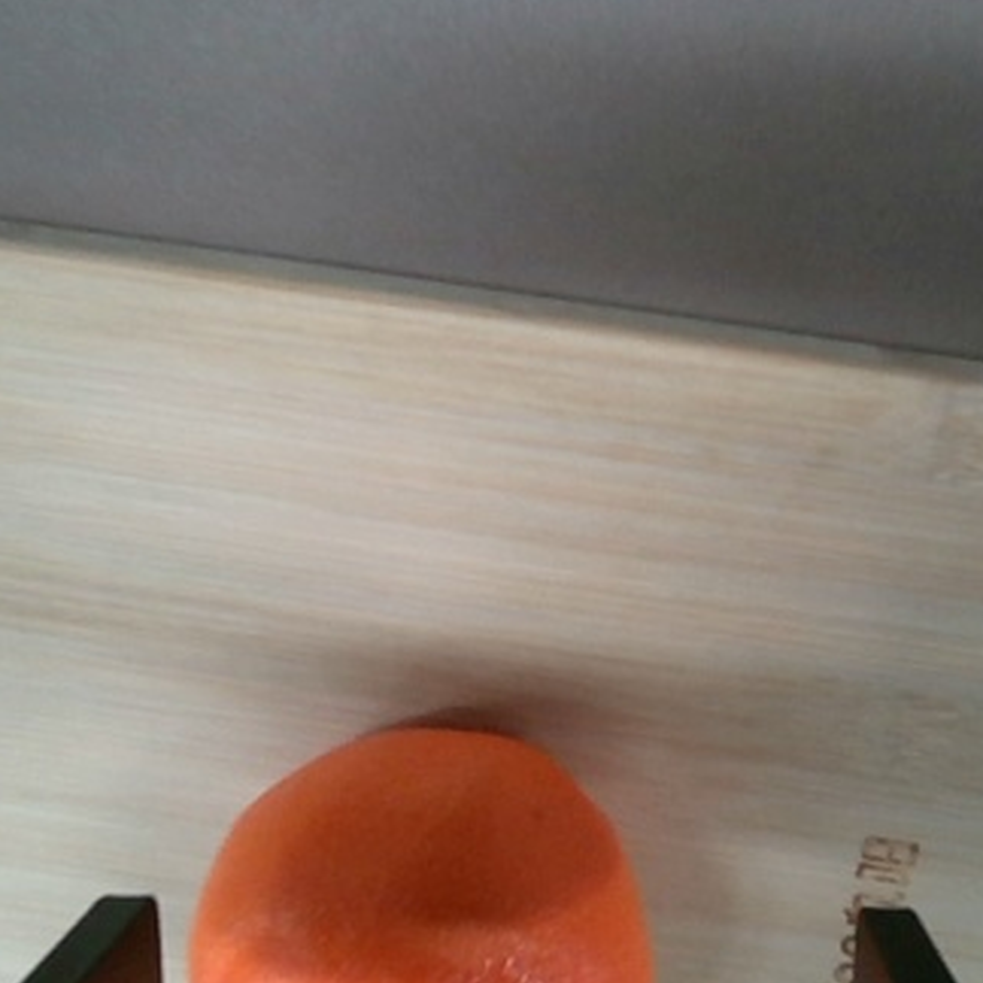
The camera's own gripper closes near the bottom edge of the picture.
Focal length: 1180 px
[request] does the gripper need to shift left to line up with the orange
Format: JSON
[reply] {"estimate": true}
